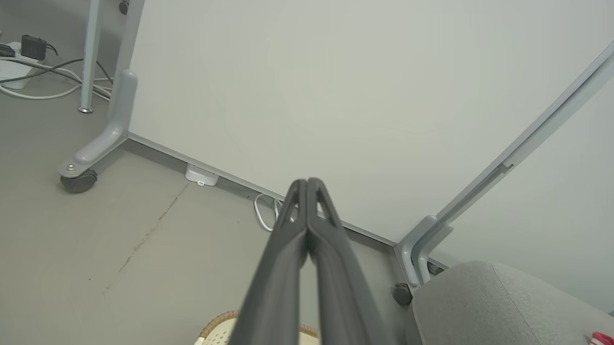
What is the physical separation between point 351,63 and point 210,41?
327 millimetres

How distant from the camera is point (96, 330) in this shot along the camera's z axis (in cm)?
45.2

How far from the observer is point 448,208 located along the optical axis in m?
0.86

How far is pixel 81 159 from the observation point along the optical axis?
23.69 inches

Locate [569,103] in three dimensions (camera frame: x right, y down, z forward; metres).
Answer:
(0.685, -0.180, 0.650)

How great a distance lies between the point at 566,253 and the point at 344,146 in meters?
0.97

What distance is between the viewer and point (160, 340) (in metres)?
0.49

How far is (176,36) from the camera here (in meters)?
0.60

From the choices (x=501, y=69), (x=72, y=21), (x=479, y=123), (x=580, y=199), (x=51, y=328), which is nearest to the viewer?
(x=51, y=328)

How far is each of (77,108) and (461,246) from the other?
136.3 cm

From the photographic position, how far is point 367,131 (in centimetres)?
71.4

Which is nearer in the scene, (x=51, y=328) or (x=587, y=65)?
(x=51, y=328)

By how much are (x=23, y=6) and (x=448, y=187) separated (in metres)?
1.92

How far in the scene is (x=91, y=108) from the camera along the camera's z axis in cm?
85.0

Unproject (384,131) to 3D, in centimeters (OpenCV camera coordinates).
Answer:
(21.0, -11.2, 71.3)

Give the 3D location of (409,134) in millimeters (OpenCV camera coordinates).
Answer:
(279, -105, 714)

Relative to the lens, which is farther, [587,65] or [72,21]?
[72,21]

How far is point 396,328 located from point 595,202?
2.552 ft

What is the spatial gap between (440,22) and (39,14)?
165.0cm

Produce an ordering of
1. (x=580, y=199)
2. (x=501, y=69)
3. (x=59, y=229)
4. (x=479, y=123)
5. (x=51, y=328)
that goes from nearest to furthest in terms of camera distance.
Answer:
(x=51, y=328)
(x=59, y=229)
(x=501, y=69)
(x=479, y=123)
(x=580, y=199)

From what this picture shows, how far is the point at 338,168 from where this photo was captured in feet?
2.57

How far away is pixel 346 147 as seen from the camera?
740 millimetres

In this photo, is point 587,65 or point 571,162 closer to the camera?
point 587,65
